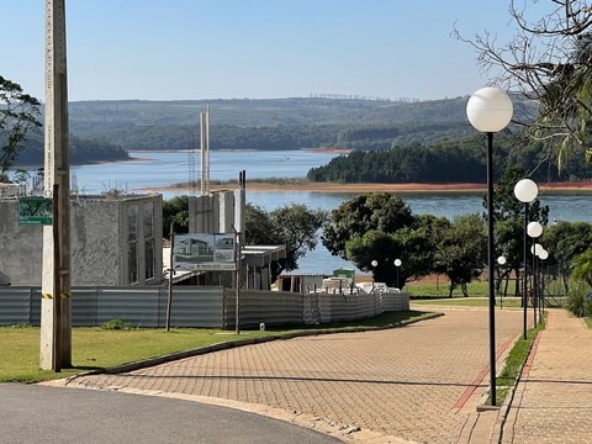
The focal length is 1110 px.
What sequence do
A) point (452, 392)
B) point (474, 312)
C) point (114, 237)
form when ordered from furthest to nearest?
1. point (474, 312)
2. point (114, 237)
3. point (452, 392)

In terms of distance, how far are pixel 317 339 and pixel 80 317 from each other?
578cm

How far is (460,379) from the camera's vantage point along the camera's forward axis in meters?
15.0

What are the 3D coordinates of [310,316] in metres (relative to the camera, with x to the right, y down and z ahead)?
(0.42, 2.82, 33.31)

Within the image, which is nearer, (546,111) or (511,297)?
(546,111)

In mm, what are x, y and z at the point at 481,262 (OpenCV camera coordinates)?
(12747, 2753, 76361)

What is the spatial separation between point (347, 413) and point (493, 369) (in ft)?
5.31

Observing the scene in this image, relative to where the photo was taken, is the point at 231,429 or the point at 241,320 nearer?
the point at 231,429

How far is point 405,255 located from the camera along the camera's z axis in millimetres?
75637

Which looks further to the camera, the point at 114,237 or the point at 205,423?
the point at 114,237

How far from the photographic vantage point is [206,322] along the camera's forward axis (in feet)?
85.4

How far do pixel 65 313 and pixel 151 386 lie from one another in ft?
6.55

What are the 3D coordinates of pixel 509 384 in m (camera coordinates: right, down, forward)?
(2.62, 1.98, 13.60)

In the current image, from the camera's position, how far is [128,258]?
112ft

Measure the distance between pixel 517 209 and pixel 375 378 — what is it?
65128 mm

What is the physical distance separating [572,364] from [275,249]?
3128cm

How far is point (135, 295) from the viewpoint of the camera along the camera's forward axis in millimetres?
25831

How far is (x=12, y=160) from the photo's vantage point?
71372 mm

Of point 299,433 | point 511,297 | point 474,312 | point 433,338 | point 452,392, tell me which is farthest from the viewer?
point 511,297

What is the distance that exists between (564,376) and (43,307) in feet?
23.1

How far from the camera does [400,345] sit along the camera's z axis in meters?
22.0

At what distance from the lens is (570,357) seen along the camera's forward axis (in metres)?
17.6

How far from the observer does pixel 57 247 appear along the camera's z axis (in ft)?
49.2
